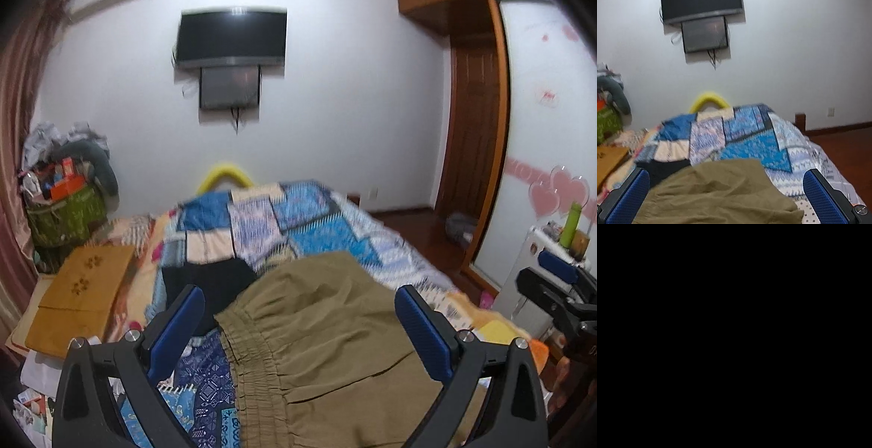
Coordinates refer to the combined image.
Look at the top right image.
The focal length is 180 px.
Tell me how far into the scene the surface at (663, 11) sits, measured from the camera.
4.6 ft

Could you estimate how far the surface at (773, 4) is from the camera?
4.9 ft

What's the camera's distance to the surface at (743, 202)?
1.2 ft

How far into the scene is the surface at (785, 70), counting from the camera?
5.5 ft

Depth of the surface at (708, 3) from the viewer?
4.6 ft

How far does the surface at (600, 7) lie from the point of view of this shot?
4.6 ft

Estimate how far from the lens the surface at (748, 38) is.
5.2 ft

